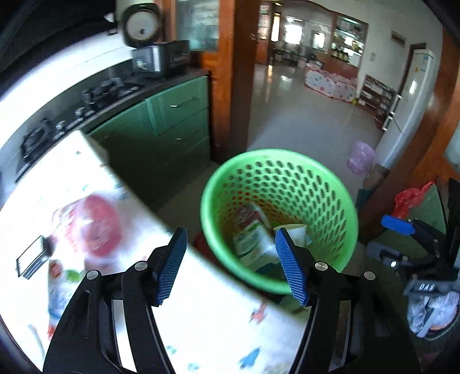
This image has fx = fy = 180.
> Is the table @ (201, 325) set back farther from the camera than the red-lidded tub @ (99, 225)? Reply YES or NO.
NO
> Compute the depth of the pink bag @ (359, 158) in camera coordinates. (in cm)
135.5 cm
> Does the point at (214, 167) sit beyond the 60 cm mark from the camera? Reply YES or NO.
YES
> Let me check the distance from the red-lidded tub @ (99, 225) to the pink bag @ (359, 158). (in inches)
72.5 in
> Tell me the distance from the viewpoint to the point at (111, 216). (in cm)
20.2 cm
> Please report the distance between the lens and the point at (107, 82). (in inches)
24.8 in
